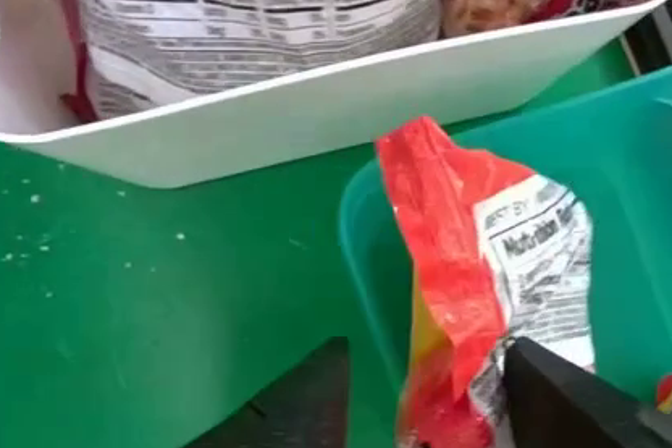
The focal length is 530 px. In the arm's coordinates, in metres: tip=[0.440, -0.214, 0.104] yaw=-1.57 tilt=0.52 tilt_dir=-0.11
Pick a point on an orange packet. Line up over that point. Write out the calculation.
Orange packet: at (475, 337)
Spot straight below the gripper: (439, 368)
Gap right in the picture ≈ 0.004 m
Gap up in the picture ≈ 0.006 m
Picture right, in the arm's axes = (cos(yaw), sin(yaw)) = (cos(-1.57), sin(-1.57)) = (0.001, -1.000)
Picture up, in the arm's axes = (-sin(yaw), cos(yaw)) = (1.000, 0.001)
Move = gap right * picture right + gap up * picture up = 0.004 * (0.001, -1.000) + 0.006 * (1.000, 0.001) = (0.006, -0.004) m
Target = tip + move = (0.440, -0.214) + (0.006, -0.004) = (0.446, -0.218) m
Distance to move = sqrt(0.006^2 + (-0.004)^2) = 0.007 m
Lined up before the move (within 0.02 m)? 0.007 < 0.02, so yes
